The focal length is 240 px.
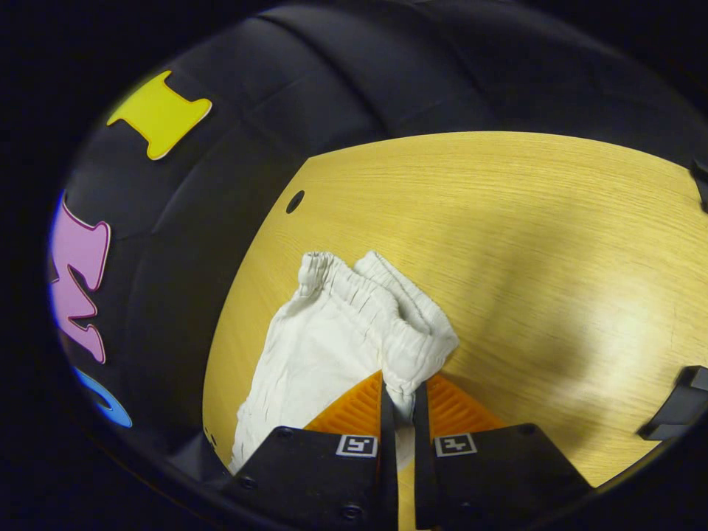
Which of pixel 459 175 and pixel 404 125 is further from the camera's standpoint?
pixel 404 125

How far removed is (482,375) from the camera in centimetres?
10.5

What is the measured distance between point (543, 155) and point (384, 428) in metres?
0.235

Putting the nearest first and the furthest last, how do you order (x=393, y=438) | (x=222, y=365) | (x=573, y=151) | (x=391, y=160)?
(x=393, y=438)
(x=573, y=151)
(x=391, y=160)
(x=222, y=365)

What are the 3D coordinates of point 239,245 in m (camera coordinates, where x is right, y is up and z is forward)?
(-0.277, 0.053, 0.517)

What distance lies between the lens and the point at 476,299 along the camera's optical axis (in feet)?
0.422

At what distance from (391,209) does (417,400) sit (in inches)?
7.41

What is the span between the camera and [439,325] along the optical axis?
135 millimetres

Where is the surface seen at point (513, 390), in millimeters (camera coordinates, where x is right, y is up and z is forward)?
(82, -78, 89)

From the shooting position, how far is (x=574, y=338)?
7.7cm

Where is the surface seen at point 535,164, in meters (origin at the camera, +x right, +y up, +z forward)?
(0.138, 0.095, 0.130)

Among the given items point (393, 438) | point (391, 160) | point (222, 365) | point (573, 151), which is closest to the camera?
point (393, 438)

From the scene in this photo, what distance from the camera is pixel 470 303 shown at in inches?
5.13

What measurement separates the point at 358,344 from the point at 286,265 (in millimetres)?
208

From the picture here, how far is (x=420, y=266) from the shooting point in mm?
170

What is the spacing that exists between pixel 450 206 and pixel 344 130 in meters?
0.520

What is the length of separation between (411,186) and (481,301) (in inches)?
5.82

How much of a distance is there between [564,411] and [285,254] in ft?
1.215

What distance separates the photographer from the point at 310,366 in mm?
183

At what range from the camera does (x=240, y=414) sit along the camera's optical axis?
24.1cm

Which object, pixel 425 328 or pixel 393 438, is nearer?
pixel 393 438

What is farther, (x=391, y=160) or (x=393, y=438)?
(x=391, y=160)

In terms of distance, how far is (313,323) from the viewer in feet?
0.673
